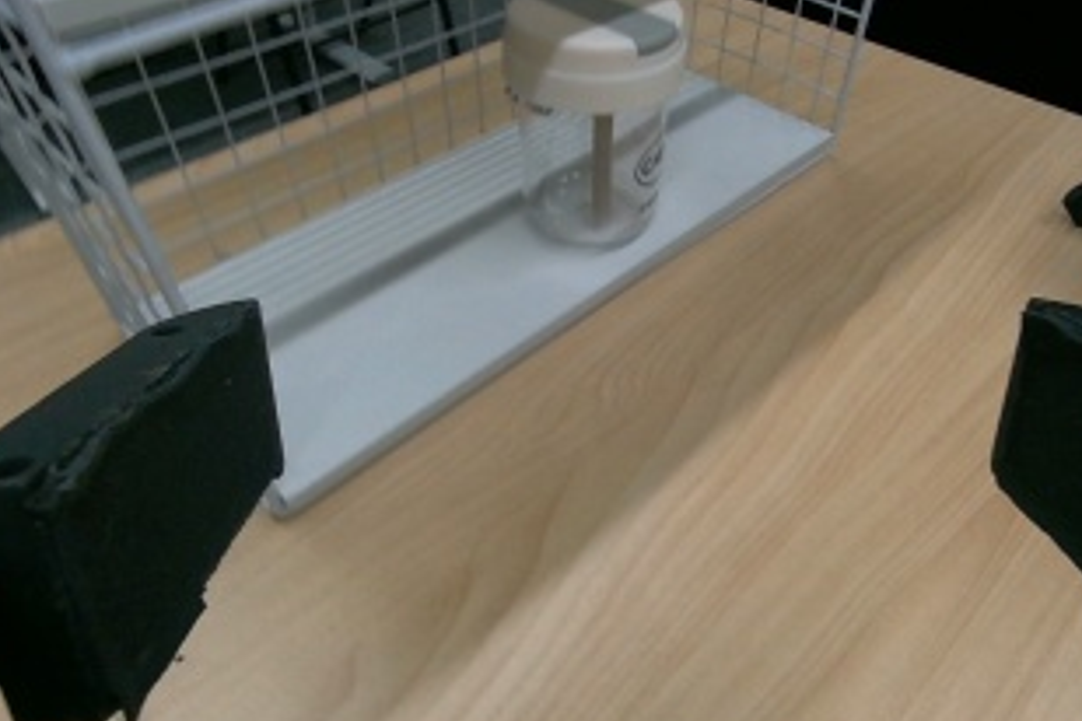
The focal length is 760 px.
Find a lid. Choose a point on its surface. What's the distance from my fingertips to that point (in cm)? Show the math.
Where the fingertips would meet: pixel (649, 360), depth ≈ 11.2 cm
Lid: pixel (593, 26), depth ≈ 31.5 cm
Ahead = object depth − fingertip depth = 31.5 − 11.2 = 20.3 cm
Right of the fingertips ≈ -0.5 cm
Down from the fingertips ≈ -13.6 cm
Total distance = √(ahead² + right² + down²) = √(20.3² + (-0.5)² + (-13.6)²) = 24.4 cm
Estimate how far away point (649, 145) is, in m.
0.356
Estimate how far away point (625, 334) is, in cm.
37.8
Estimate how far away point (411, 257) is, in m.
0.392
